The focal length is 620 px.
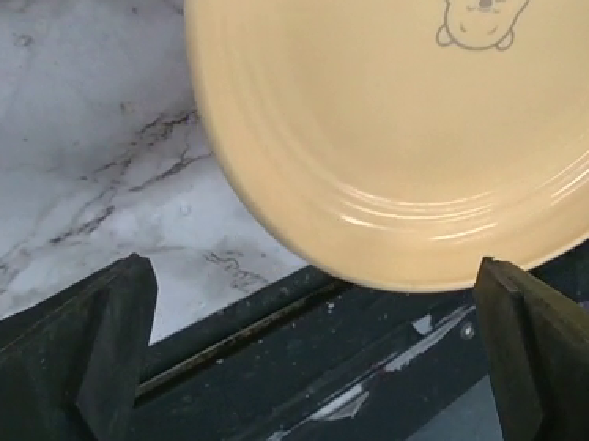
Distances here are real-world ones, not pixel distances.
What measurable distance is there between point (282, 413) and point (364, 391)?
6.0cm

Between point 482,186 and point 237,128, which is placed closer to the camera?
point 237,128

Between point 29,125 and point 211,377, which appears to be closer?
point 29,125

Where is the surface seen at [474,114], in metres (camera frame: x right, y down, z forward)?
(0.062, -0.037, 0.207)

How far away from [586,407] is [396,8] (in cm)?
12.7

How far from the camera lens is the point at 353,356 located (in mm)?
387

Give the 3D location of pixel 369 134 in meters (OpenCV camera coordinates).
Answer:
(0.024, -0.027, 0.195)

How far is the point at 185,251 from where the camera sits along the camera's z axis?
31.2 cm

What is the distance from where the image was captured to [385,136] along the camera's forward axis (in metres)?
0.198

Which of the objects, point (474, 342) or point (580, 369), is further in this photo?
point (474, 342)

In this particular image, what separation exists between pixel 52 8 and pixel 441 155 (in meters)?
0.173

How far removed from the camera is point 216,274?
32.4 centimetres

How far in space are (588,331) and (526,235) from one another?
0.136 metres

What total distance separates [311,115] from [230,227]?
6.04 inches

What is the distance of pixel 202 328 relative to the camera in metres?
0.328

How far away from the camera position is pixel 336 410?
1.254 feet

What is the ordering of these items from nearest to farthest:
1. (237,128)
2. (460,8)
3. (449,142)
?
(237,128), (460,8), (449,142)

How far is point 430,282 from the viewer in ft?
0.687

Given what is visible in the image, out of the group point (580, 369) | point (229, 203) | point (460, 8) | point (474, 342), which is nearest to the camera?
point (580, 369)

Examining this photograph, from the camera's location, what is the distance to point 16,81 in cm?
25.9

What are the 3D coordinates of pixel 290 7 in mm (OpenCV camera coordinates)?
(-1, -55, 158)

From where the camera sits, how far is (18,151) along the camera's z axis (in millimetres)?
263

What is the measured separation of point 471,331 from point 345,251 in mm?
279
